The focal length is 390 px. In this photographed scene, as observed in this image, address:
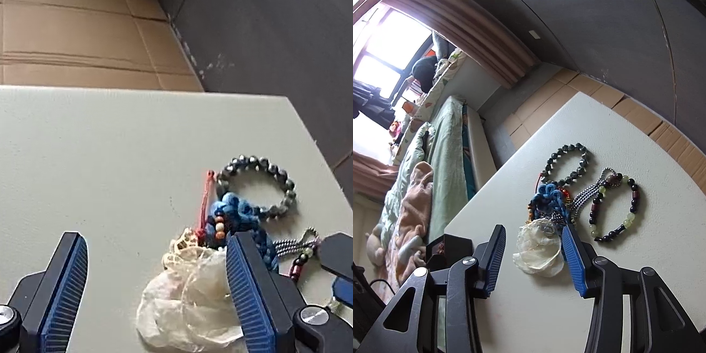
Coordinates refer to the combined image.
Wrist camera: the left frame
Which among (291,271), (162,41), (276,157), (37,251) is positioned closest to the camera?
(37,251)

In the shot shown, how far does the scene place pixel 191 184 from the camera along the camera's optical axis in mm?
274

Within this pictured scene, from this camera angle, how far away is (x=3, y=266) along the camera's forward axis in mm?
185

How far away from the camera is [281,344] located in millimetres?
74

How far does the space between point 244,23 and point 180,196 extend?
797 mm

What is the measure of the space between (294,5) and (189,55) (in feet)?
1.427

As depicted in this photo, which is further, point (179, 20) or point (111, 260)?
point (179, 20)

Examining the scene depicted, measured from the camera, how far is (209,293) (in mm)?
206

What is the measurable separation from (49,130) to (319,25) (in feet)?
2.260

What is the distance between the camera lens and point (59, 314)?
0.083 m

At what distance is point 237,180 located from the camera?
0.294m

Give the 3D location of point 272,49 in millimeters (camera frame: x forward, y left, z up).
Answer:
(857, -231, 296)

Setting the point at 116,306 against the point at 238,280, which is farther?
the point at 116,306

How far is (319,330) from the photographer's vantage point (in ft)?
0.246

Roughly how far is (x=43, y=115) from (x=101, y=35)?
888 millimetres

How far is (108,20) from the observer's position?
1101 millimetres

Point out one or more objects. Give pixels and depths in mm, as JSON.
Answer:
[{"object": "cream table", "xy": [89, 145], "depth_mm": 254}]

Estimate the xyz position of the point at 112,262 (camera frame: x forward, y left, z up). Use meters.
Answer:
(0.216, 0.036, -0.050)
